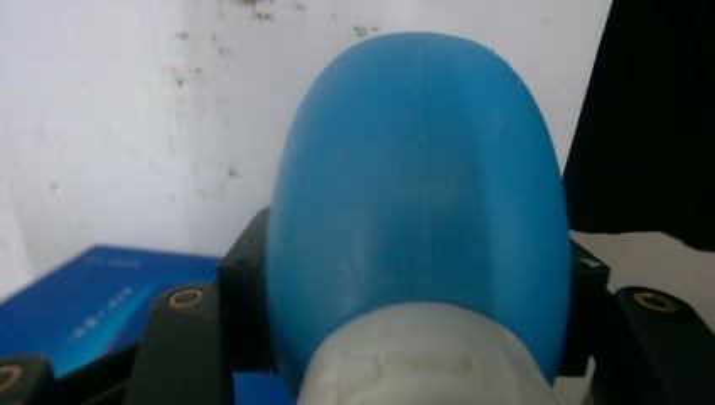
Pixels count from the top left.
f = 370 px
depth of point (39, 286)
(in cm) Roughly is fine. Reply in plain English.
The depth of point (39, 286) is 26 centimeters.

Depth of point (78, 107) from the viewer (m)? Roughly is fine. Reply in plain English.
Relative to the camera, point (78, 107) sits at a depth of 0.28 meters.

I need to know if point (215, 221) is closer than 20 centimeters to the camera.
no

